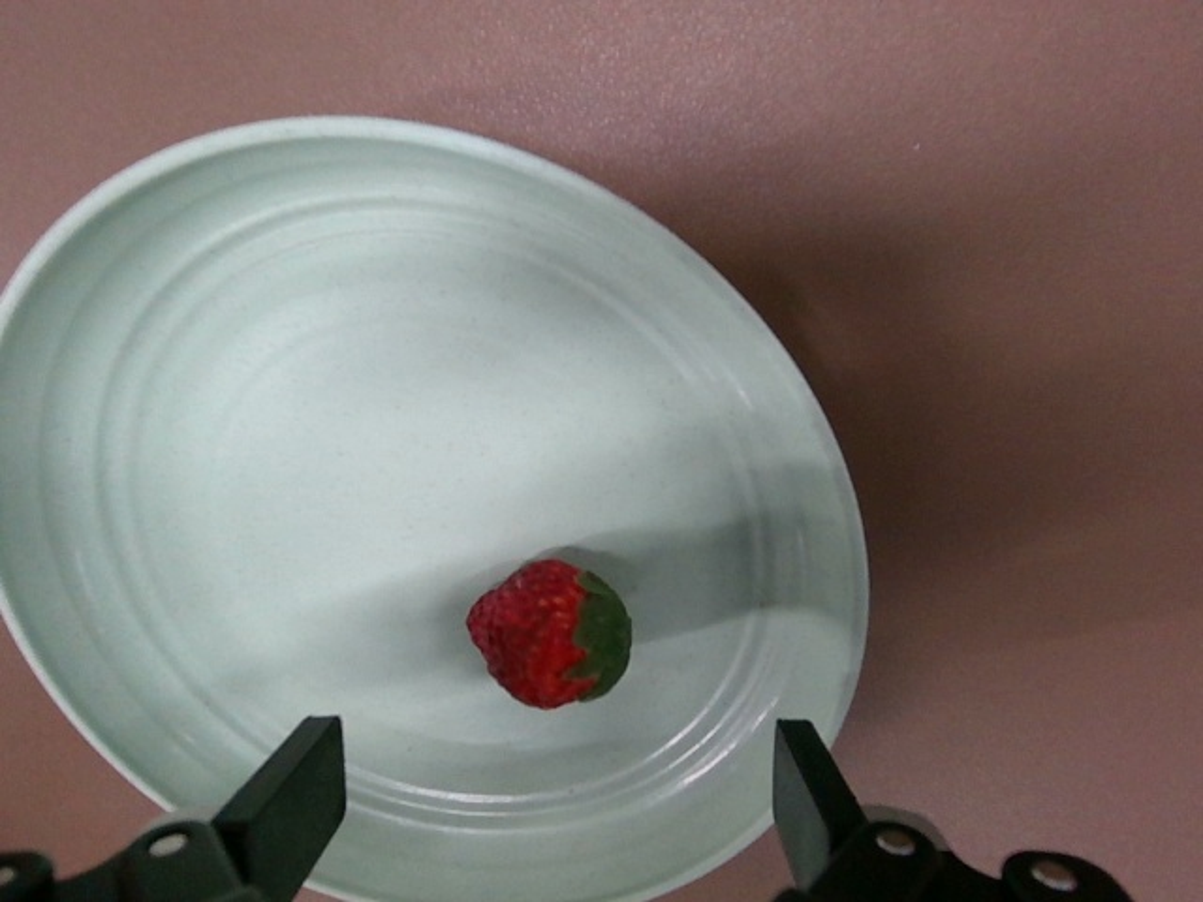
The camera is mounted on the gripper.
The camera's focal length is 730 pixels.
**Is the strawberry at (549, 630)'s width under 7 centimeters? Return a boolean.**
true

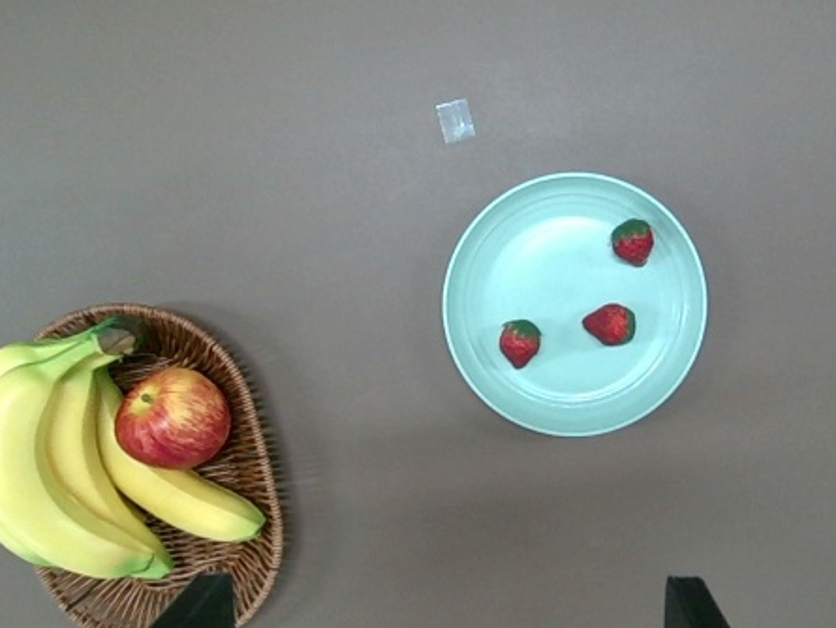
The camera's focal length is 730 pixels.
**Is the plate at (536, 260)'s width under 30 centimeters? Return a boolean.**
true

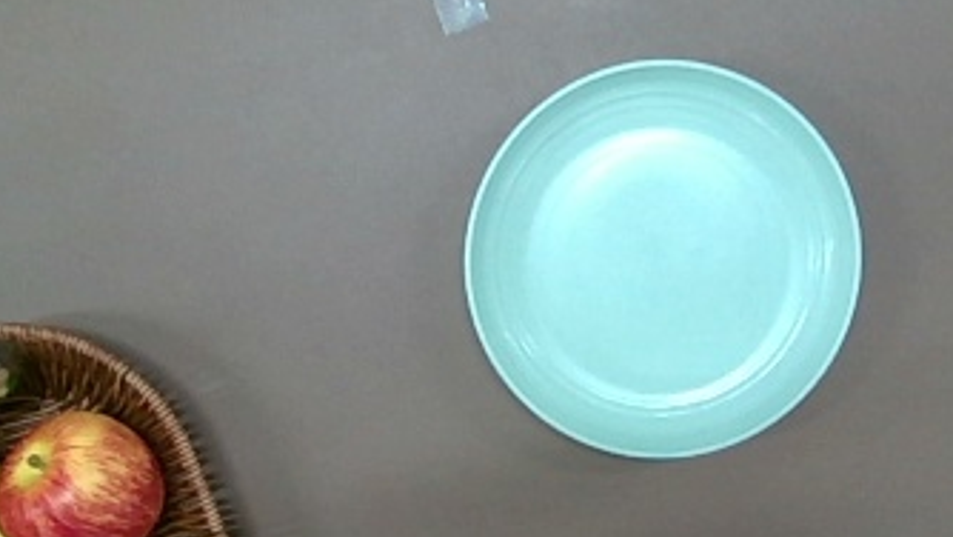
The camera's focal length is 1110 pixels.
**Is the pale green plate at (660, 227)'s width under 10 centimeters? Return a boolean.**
false

